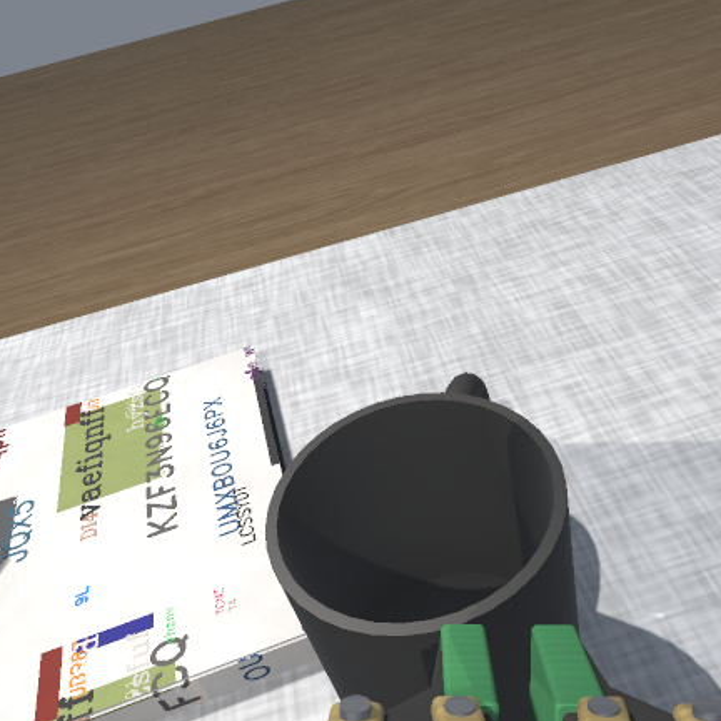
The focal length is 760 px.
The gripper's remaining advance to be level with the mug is 120 millimeters.
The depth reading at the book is 290 millimeters.
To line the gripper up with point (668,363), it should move 95 millimeters to the right and 34 millimeters up.
